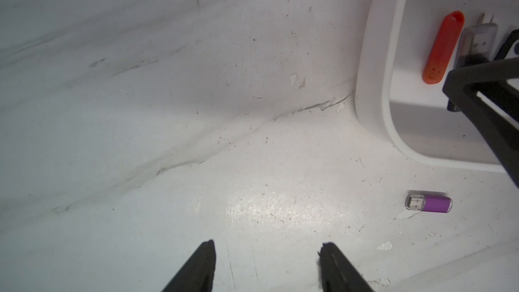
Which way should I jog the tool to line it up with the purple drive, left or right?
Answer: Right
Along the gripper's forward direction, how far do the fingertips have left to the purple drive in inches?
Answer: Around 4.0 in
